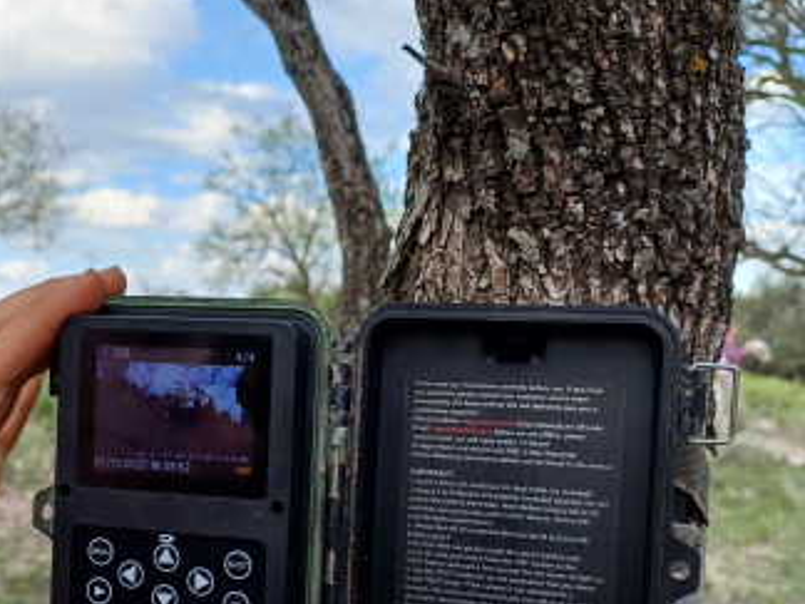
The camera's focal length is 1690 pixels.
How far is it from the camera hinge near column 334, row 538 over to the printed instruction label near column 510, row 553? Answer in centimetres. about 5.3 centimeters
